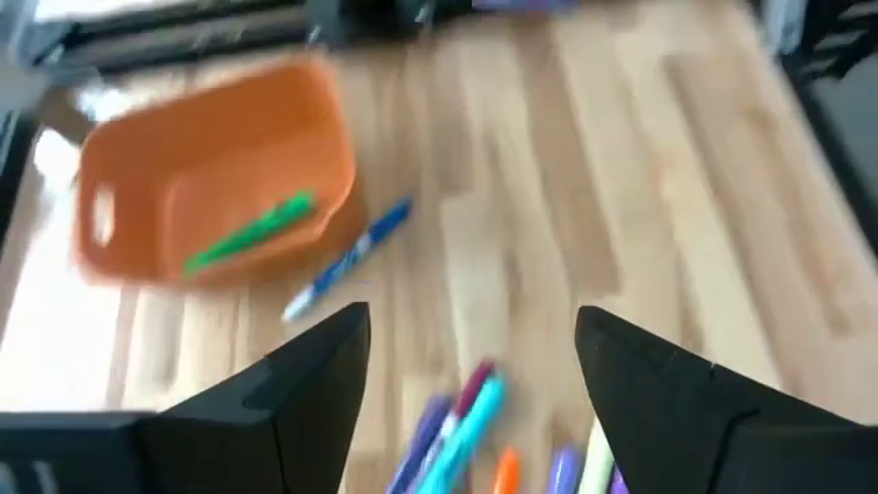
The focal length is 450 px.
Suppose the blue-and-white marker at pixel column 386, row 225 is pushed on its right side, camera view. Does it slide toward the purple marker at pixel column 568, row 457?
no
Which of the two gets the larger horizontal pixel coordinate, the blue-and-white marker at pixel column 386, row 225 or the purple marker at pixel column 568, row 457?
the purple marker
To find the green marker at pixel column 297, row 206 in a copy of this photo rotated 180 degrees, should you look on the right or left?
right
If the gripper visits the green marker at pixel column 297, row 206 and then comes home, is the outward part of the trip rightward as seen from the wrist camera?
no
